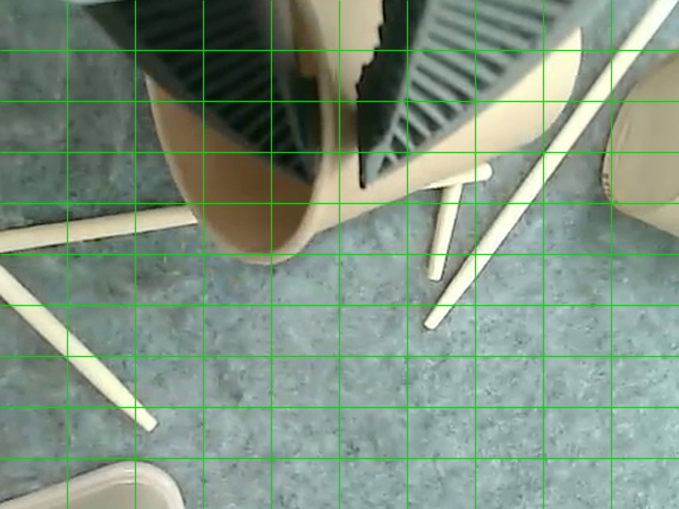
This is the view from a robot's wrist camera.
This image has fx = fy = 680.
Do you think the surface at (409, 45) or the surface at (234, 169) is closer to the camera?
the surface at (409, 45)
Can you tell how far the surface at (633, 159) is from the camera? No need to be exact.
257 millimetres
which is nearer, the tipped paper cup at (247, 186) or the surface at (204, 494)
the tipped paper cup at (247, 186)
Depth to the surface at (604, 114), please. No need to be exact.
272 millimetres
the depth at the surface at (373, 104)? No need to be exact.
117 millimetres
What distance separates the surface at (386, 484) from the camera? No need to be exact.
266 millimetres
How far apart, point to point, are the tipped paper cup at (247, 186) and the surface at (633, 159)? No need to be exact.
153 millimetres
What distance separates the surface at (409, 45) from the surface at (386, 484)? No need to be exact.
209 millimetres
